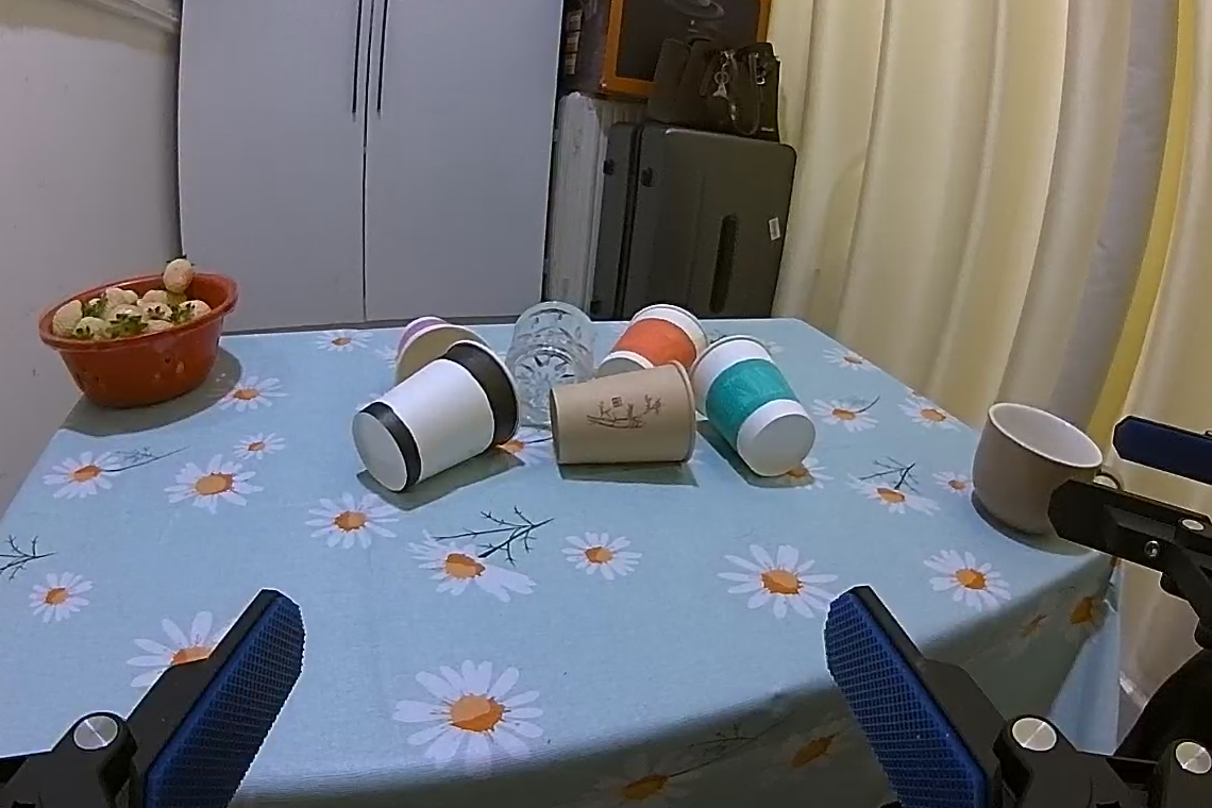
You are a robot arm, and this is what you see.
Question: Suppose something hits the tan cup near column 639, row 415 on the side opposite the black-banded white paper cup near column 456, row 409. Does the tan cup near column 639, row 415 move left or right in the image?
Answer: left

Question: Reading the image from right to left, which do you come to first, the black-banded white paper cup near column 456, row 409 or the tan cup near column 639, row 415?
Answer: the tan cup

